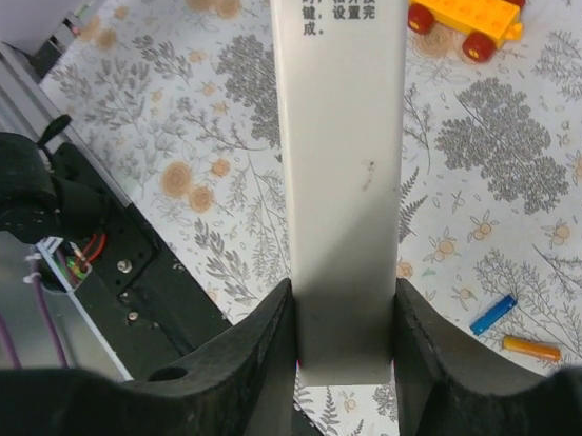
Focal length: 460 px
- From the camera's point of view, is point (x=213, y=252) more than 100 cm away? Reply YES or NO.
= NO
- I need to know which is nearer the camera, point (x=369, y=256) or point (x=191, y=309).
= point (x=369, y=256)
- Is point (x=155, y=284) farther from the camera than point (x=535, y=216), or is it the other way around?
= point (x=155, y=284)
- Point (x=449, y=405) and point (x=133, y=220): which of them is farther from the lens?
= point (x=133, y=220)
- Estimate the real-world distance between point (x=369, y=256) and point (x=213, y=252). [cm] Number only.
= 37.8
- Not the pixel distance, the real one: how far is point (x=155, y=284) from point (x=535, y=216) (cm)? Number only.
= 38.1
